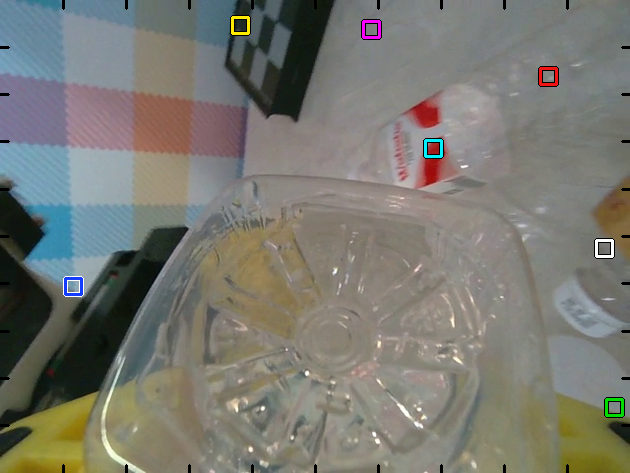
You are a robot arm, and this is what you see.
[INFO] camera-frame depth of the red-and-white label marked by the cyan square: 23.0 cm
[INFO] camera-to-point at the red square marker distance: 23.2 cm
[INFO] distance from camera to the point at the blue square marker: 61.8 cm
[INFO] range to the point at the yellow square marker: 51.7 cm
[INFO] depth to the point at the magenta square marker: 36.2 cm
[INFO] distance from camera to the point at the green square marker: 21.1 cm
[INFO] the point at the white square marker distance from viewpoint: 21.2 cm
